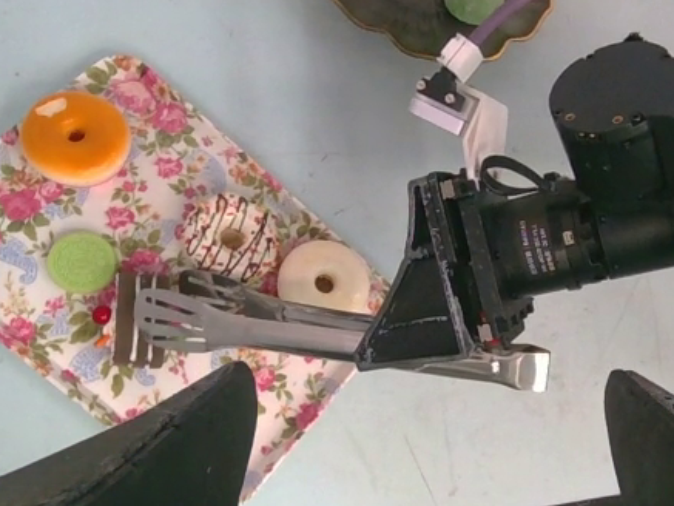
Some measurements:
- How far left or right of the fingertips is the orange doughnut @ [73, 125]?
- 24.7 cm to the left.
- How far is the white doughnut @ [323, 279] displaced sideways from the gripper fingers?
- 8.2 cm to the left.
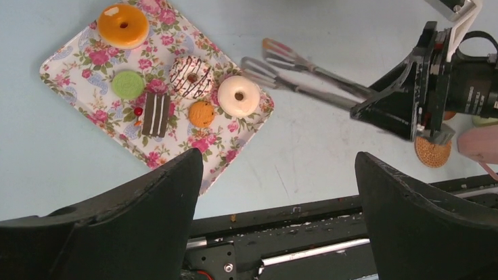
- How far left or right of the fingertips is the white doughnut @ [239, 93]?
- 6.5 cm to the left.
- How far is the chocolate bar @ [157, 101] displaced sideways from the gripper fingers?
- 18.1 cm to the left.
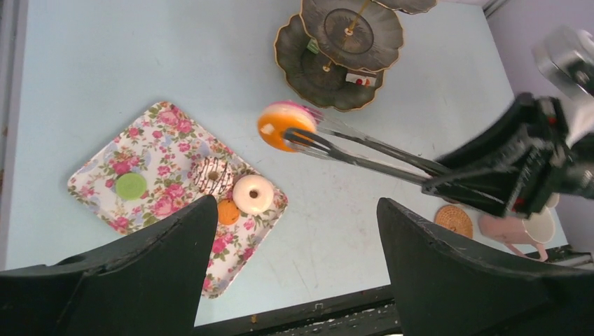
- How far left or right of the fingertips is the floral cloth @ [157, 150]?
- 23.9 cm to the left.
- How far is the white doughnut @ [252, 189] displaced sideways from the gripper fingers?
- 7.6 cm to the left.
